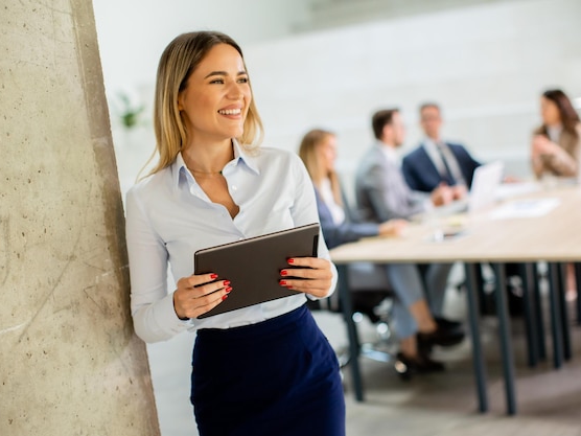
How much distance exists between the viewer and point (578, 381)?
392 centimetres

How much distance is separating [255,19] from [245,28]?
174 mm

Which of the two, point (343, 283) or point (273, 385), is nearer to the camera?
point (273, 385)

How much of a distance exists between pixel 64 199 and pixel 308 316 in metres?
0.67

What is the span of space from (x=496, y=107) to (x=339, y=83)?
1720 millimetres

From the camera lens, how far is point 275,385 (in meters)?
1.87

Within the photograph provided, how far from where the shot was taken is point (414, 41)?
7976 mm

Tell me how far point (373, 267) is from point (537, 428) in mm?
1298

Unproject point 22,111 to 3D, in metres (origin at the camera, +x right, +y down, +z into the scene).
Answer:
(-0.60, -0.24, 1.75)

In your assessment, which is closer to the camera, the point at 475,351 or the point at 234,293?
the point at 234,293

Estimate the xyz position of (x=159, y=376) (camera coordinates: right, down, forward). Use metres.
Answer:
(-0.37, 0.44, 2.18)

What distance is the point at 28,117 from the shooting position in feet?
5.79

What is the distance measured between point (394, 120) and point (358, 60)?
11.3 ft

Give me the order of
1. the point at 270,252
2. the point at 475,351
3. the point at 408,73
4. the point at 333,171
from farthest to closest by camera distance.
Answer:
the point at 408,73
the point at 333,171
the point at 475,351
the point at 270,252

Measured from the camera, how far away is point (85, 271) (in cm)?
191

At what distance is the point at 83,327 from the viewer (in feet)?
6.23

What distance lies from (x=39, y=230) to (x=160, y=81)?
45 cm

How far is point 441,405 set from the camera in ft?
12.6

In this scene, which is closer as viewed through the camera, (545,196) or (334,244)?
(334,244)

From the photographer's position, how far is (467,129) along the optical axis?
7704 millimetres

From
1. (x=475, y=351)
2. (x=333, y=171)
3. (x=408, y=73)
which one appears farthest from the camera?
(x=408, y=73)

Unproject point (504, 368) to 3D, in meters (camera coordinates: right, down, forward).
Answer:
(0.99, 0.69, 3.62)

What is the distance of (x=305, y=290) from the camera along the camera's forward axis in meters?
1.81
